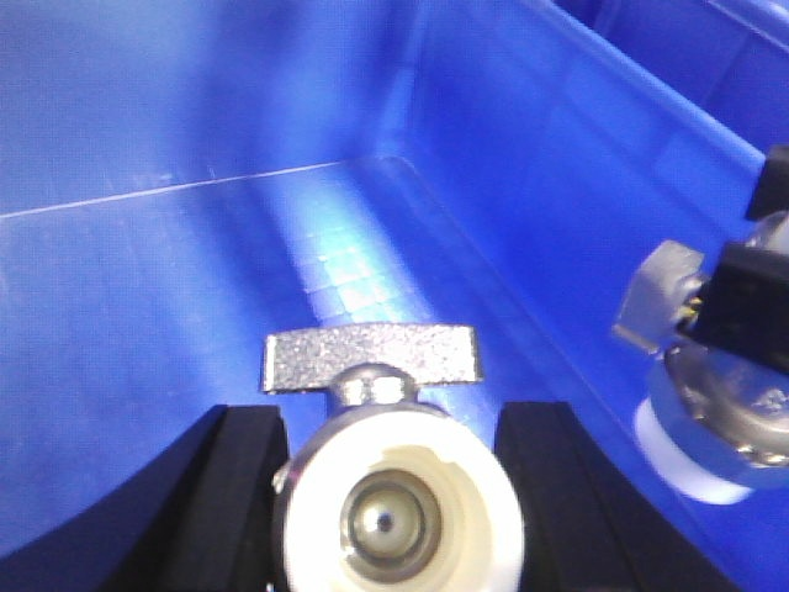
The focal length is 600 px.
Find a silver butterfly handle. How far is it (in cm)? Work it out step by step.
Pixel: (370, 358)
Edge pixels: (263, 372), (478, 355)
Size in pixels = sqrt((478 - 263)^2 + (372 - 355)^2) = 216 px
Actual size: about 3.9 cm
Depth = focal length * actual size / size in pixels = 600 * 3.9 / 216 = 10.8 cm
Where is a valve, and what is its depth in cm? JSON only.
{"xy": [396, 506], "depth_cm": 8.9}
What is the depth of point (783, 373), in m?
0.150
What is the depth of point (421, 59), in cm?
41.0
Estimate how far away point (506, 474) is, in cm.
9.3
